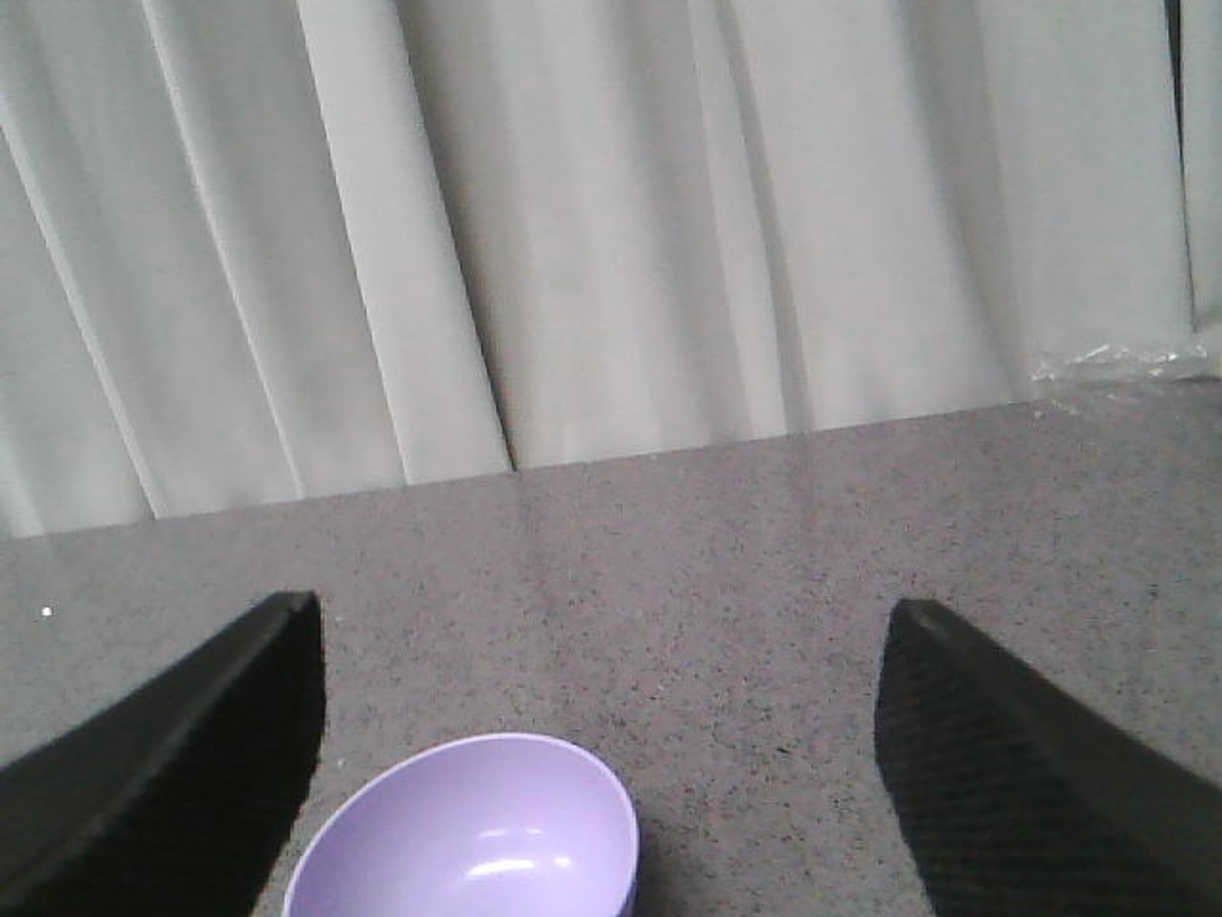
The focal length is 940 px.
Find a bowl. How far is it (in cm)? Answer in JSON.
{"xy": [506, 822], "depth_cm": 41.1}
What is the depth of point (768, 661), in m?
0.52
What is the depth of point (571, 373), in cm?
79.1
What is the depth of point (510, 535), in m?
0.70
